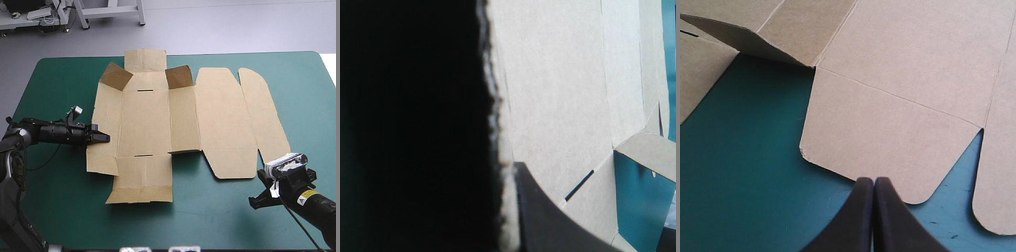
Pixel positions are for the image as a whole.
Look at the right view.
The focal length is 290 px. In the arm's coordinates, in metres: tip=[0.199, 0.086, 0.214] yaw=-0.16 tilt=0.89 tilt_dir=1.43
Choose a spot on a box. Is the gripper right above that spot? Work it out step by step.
Box: at (918, 63)
Spot straight below the gripper: (873, 244)
Error right in the image ≈ 0.048 m
Error up in the image ≈ 0.185 m
Image right, in the arm's axes = (cos(yaw), sin(yaw)) = (cos(-0.16), sin(-0.16)) = (0.987, -0.159)
Image up, in the arm's axes = (-sin(yaw), cos(yaw)) = (0.159, 0.987)
Move = error right × image right + error up × image up = 0.048 × (0.987, -0.159) + 0.185 × (0.159, 0.987) = (0.077, 0.175) m
New position = tip + move = (0.199, 0.086) + (0.077, 0.175) = (0.276, 0.261) m
Distance to move = √(0.077² + 0.175²) = 0.191 m
Lined up (within 0.02 m)? 0.191 ≥ 0.02, so no
